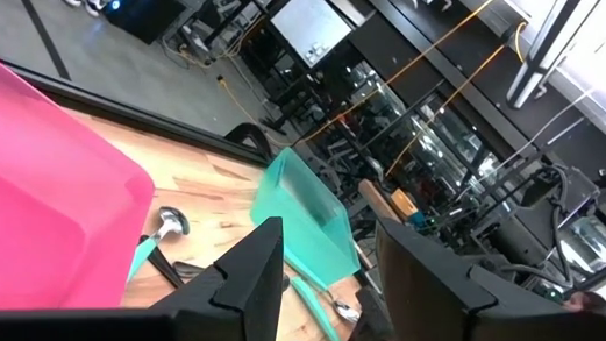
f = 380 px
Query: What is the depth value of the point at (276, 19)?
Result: Close to 491.5 centimeters.
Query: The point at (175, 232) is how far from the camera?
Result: It's about 38.2 centimeters away.
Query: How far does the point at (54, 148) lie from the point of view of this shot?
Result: Its depth is about 26.8 centimeters.
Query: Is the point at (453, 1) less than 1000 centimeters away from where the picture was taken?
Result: Yes.
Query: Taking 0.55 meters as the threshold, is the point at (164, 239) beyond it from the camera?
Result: No.
